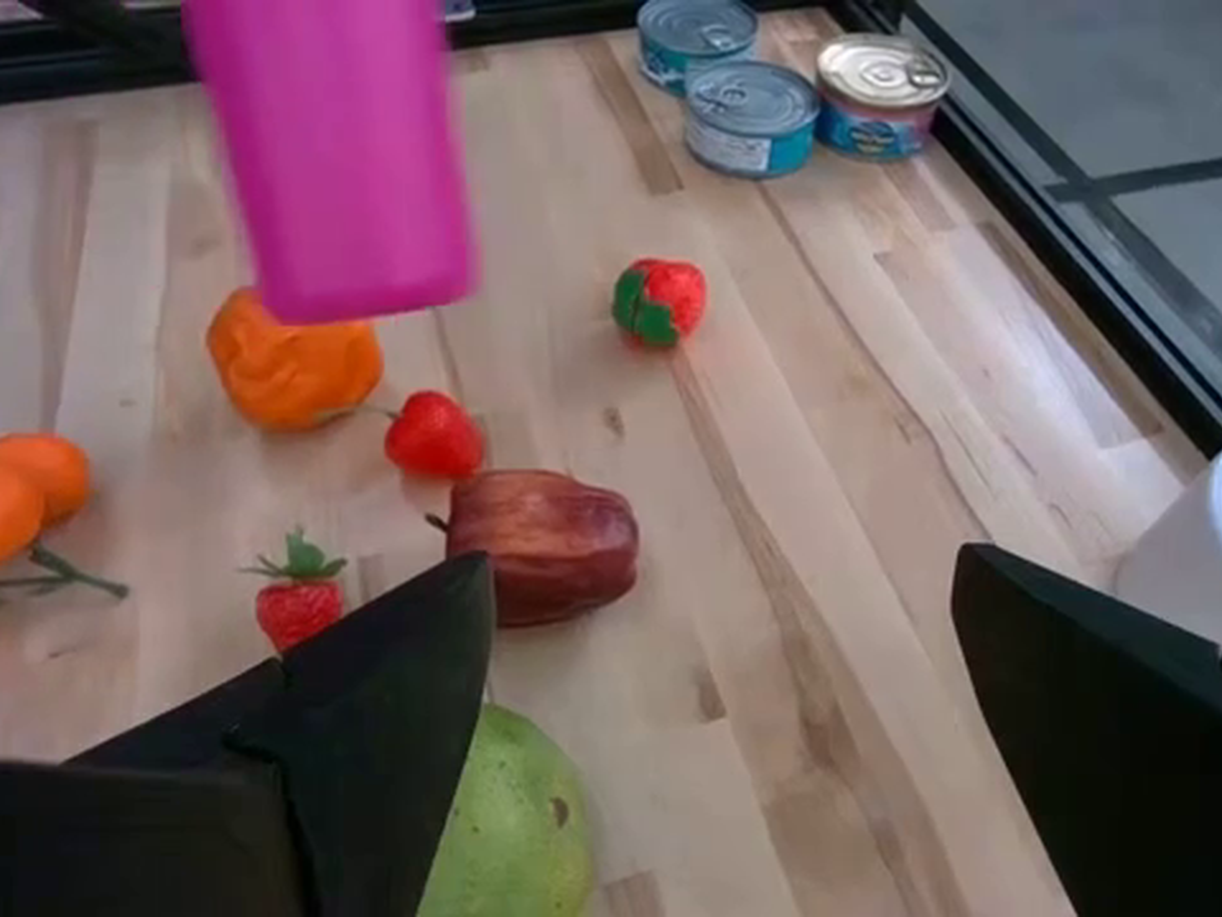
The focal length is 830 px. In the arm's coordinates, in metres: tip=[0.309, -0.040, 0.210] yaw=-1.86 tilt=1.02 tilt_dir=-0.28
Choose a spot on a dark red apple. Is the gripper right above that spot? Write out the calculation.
Dark red apple: pixel (546, 541)
Where the gripper would land: (704, 907)
Offset right in the image: about -0.057 m
Offset up in the image: about 0.111 m
Image right, in the arm's axes = (cos(yaw), sin(yaw)) = (cos(-1.86), sin(-1.86)) = (-0.285, -0.958)
Image up, in the arm's axes = (-sin(yaw), cos(yaw)) = (0.958, -0.285)
Move = offset right * image right + offset up * image up = -0.057 * (-0.285, -0.958) + 0.111 * (0.958, -0.285) = (0.123, 0.023) m
Target = tip + move = (0.309, -0.040) + (0.123, 0.023) = (0.432, -0.017) m
Length of the move = sqrt(0.123^2 + 0.023^2) = 0.125 m
Lined up (within 0.02 m)? 0.125 >= 0.02, so no
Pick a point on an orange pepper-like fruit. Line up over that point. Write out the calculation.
Orange pepper-like fruit: pixel (291, 360)
Where the gripper would land: (704, 907)
Offset right in the image: about -0.175 m
Offset up in the image: about 0.200 m
Image right, in the arm's axes = (cos(yaw), sin(yaw)) = (cos(-1.86), sin(-1.86)) = (-0.285, -0.958)
Image up, in the arm's axes = (-sin(yaw), cos(yaw)) = (0.958, -0.285)
Move = offset right * image right + offset up * image up = -0.175 * (-0.285, -0.958) + 0.200 * (0.958, -0.285) = (0.241, 0.111) m
Target = tip + move = (0.309, -0.040) + (0.241, 0.111) = (0.550, 0.071) m
Length of the move = sqrt(0.241^2 + 0.111^2) = 0.265 m
Lined up already (within 0.02 m)? 0.265 >= 0.02, so no
